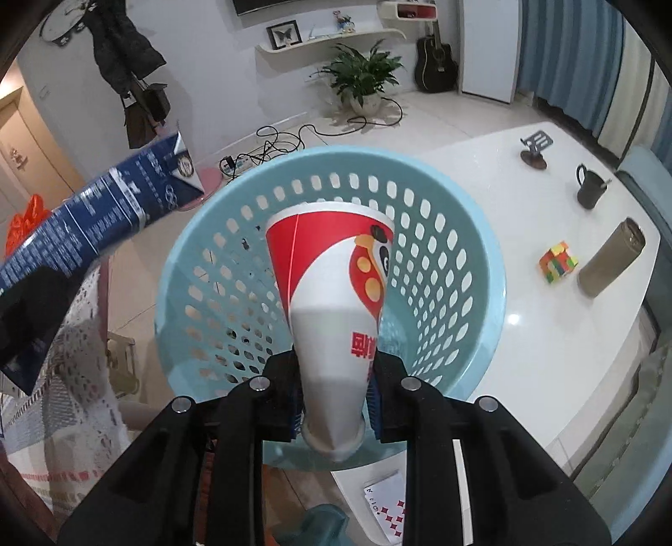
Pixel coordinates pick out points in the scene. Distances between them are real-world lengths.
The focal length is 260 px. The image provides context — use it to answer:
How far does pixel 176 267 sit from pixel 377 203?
0.21 m

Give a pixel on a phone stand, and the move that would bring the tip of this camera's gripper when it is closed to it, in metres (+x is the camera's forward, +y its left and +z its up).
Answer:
(535,149), offset (0.365, -0.557, 0.380)

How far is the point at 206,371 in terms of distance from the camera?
17.5 centimetres

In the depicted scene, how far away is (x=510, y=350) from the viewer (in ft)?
1.06

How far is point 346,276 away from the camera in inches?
3.18

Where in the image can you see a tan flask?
(611, 258)

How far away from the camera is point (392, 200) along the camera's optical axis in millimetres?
250

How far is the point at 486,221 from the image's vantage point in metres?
0.16

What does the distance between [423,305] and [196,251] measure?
25.4 centimetres

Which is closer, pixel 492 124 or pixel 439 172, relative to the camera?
pixel 439 172

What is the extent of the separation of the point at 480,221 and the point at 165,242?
1.48 m

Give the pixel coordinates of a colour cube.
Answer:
(558,261)

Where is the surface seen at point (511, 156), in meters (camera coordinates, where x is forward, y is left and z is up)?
(0.554, -0.503, 0.334)

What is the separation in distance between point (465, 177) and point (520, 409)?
0.51 meters

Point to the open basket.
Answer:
(202,269)

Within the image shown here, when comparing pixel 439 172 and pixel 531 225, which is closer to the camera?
pixel 439 172

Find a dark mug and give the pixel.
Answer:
(590, 189)

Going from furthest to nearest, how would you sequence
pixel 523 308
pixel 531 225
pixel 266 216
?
pixel 531 225 → pixel 523 308 → pixel 266 216

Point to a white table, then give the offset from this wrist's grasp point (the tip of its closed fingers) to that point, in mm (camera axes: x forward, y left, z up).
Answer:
[546, 336], offset (188, -354, -70)

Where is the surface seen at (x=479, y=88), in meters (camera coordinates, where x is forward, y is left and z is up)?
(1.442, -1.161, 1.491)

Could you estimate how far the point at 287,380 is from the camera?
3.17 inches

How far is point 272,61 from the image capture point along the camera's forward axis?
3.761 ft

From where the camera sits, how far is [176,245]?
0.676ft
